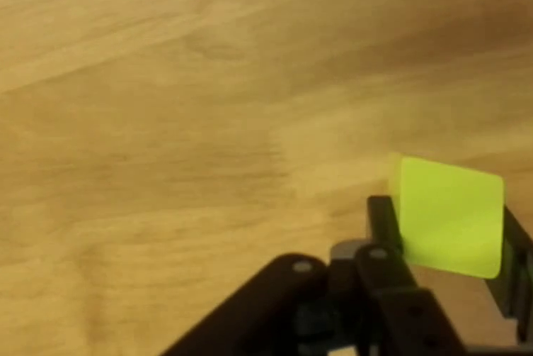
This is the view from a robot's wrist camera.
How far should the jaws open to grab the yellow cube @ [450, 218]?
3.1 cm.
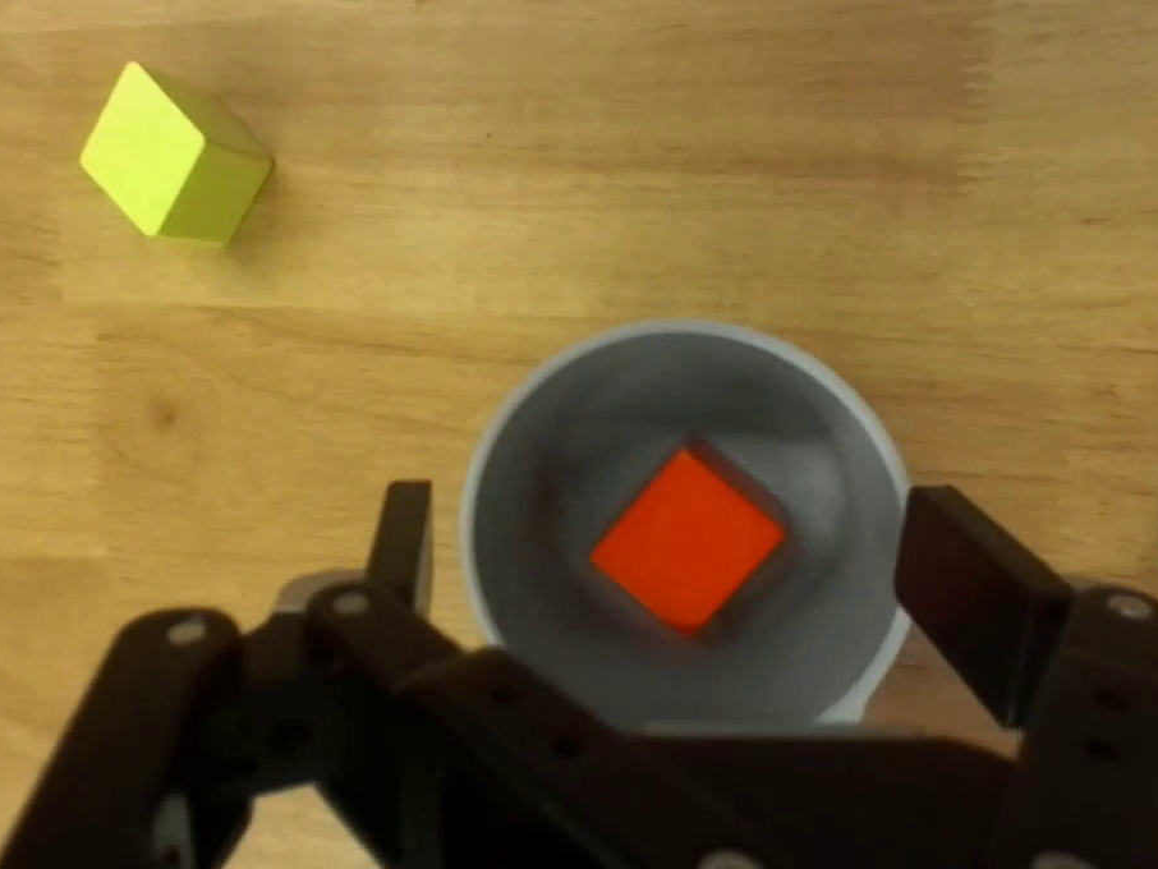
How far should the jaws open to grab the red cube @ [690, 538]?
2.9 cm.
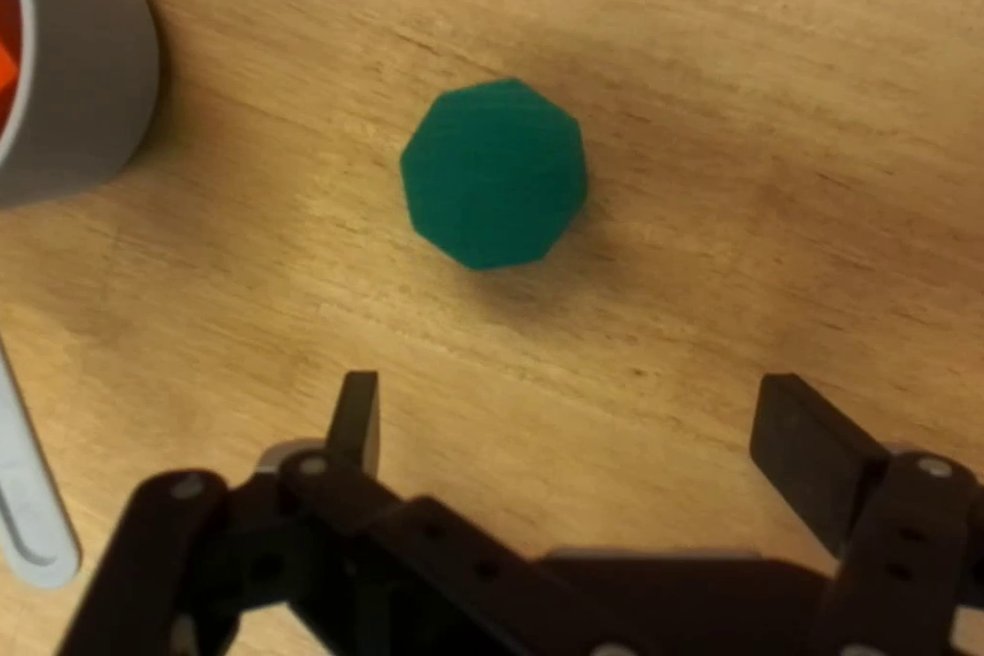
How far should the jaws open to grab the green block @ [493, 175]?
3.7 cm.
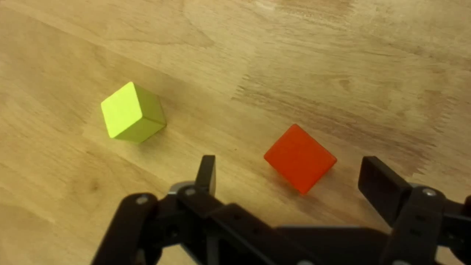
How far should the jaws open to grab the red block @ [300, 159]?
3.2 cm.
